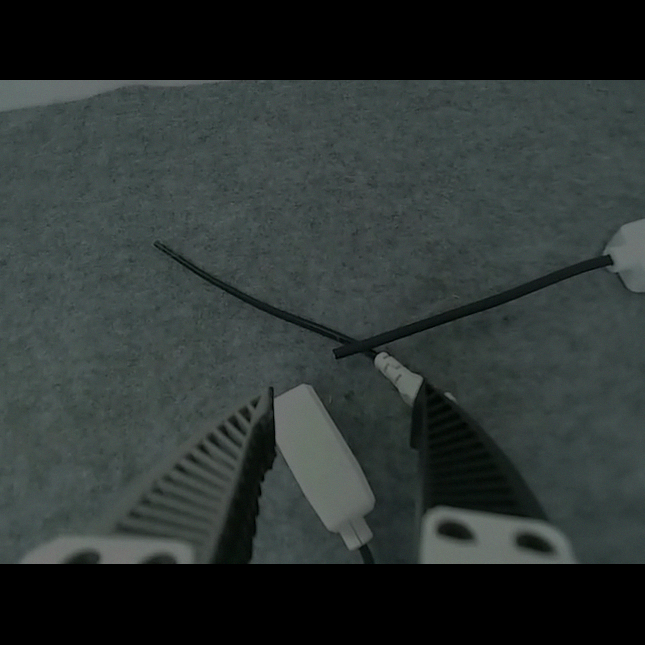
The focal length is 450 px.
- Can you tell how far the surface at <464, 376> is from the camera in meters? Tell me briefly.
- The surface at <464, 376> sits about 0.196 metres away.
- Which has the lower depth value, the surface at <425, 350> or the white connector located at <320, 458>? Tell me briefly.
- The white connector located at <320, 458>, I think.
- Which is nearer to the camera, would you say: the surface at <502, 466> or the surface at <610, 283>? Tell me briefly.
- The nearer one is the surface at <502, 466>.
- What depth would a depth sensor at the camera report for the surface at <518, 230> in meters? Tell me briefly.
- About 0.231 metres.
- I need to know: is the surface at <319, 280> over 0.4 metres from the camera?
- nope
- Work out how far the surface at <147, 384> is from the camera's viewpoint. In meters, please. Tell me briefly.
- That's 0.203 metres.
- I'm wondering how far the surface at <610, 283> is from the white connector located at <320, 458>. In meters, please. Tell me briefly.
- Around 0.161 metres, point to point.
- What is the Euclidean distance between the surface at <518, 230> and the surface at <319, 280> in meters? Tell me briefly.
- Straight line: 0.104 metres.
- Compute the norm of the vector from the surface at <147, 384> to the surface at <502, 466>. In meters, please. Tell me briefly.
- 0.159 metres or so.
